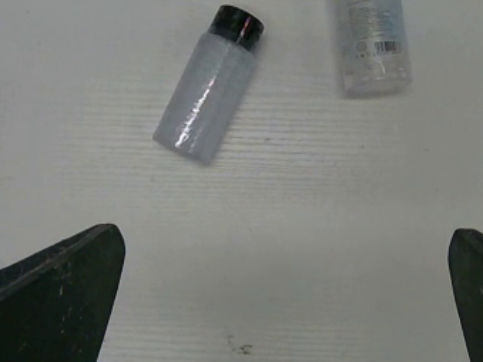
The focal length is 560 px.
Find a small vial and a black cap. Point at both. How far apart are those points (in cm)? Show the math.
Small vial: pixel (213, 86), depth: about 31.7 cm
Black cap: pixel (237, 26), depth: about 32.1 cm
Gap in the image plane: about 3.8 cm
Depth gap = 32.1 - 31.7 = 0.4 cm
Straight-line distance = sqrt(gap in the image plane^2 + depth gap^2) = sqrt(3.8^2 + 0.4^2) = 3.8 cm
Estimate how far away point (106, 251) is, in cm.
13.9
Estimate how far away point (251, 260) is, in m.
0.34
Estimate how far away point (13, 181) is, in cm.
33.1
